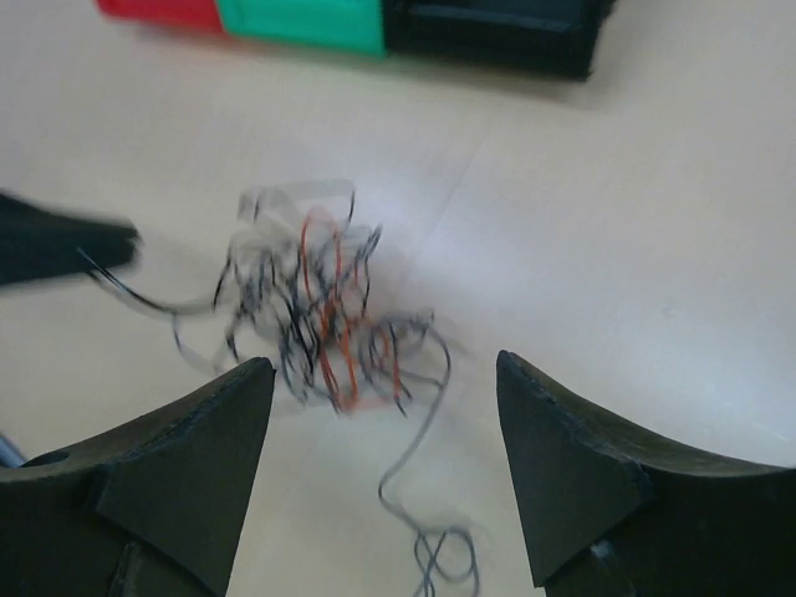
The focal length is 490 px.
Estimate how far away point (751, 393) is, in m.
0.249
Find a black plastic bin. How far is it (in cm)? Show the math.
Pixel: (537, 34)
Endpoints: (386, 39), (596, 39)
Size in the image = 596 - 386 = 210 px
Actual size ≈ 11.6 cm
Depth = focal length * actual size / size in the image = 490 * 11.6 / 210 = 27.1 cm
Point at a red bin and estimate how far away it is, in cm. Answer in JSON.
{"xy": [194, 18], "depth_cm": 33.2}
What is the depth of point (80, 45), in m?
0.425
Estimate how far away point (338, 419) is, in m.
0.314
